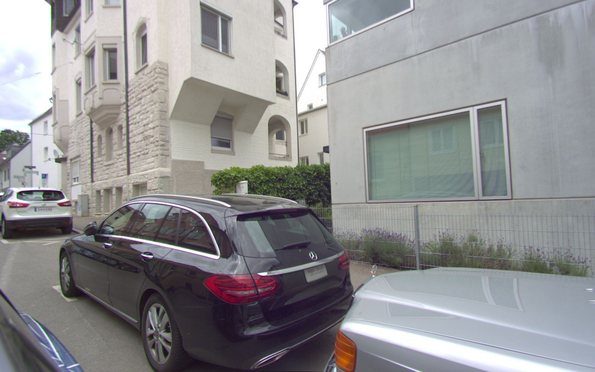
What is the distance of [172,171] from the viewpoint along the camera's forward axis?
11237 millimetres

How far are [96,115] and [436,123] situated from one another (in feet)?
47.9

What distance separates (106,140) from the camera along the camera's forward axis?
48.7 feet

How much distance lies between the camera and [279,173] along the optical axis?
9.67 meters

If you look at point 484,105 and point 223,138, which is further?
point 223,138

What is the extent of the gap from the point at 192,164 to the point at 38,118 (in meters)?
35.3

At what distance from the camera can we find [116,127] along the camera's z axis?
13878 mm

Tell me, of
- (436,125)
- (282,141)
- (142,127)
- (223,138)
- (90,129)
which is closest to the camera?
(436,125)

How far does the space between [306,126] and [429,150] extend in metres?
10.8

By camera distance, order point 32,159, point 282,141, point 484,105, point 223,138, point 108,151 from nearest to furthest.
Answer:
point 484,105 → point 223,138 → point 108,151 → point 282,141 → point 32,159

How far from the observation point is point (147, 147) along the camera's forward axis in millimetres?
11640

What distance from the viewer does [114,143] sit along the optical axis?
13990 mm

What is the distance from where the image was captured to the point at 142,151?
39.5 feet

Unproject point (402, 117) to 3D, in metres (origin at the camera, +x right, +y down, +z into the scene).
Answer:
(2.28, -1.37, 6.46)

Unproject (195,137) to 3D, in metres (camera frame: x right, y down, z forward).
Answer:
(-3.83, -1.81, 12.17)

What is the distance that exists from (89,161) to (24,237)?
7.64 metres

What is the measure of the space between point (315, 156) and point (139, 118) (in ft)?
49.0

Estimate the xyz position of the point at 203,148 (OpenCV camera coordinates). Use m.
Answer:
(-3.59, -1.44, 12.38)

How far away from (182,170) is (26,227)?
488 cm

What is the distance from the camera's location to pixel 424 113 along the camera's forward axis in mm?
6143

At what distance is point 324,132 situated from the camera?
24191 millimetres

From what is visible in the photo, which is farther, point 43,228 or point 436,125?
point 43,228
